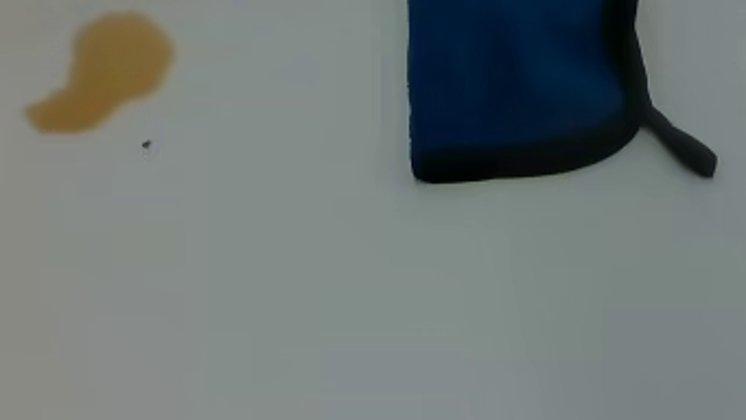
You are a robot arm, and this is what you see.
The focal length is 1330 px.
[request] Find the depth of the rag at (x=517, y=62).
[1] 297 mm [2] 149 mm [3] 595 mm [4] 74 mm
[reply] 3
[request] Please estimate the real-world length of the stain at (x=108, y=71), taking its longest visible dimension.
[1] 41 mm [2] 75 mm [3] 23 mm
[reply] 2
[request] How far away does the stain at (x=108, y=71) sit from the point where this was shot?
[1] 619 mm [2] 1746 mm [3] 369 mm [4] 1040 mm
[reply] 1
